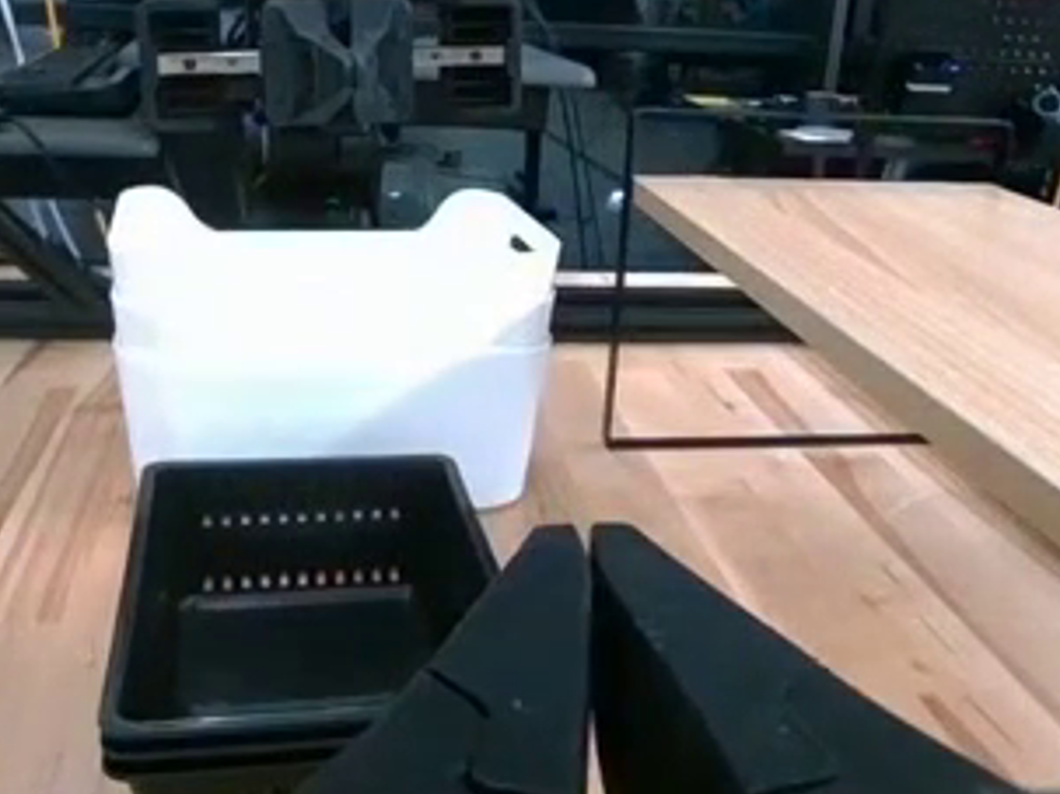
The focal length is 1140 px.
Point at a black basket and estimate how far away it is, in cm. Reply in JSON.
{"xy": [313, 568], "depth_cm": 42.9}
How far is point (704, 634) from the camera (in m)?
0.08
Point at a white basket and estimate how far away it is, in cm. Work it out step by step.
Position in the image: (313, 341)
Opposite edges: (116, 347), (546, 352)
Apparent size = √((546 - 116)² + (352 - 347)²) = 430 px
Real size ≈ 19.3 cm
Distance from the camera = focal length × real size / apparent size = 1140 × 19.3 / 430 = 51.2 cm
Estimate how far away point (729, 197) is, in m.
0.54
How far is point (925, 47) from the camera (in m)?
2.38
